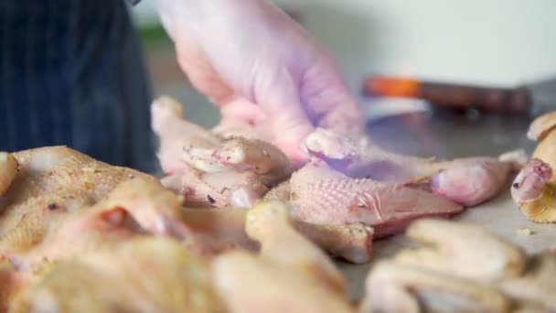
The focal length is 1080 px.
The distance separating pixel <120, 210> and the wooden knife handle at <452, 95> is roughly 497 mm.
Comparing the wooden knife handle and pixel <81, 242>, the more distant object is the wooden knife handle.
Relative to the camera, pixel <40, 262> sits at a depth of 451 mm.
From the lens, pixel <121, 201> is about 438 mm away.
A string stretched from pixel <40, 262> to pixel <81, 242> would measure 23 mm.
Pixel <120, 210> appears at a camera distance of 445 mm.
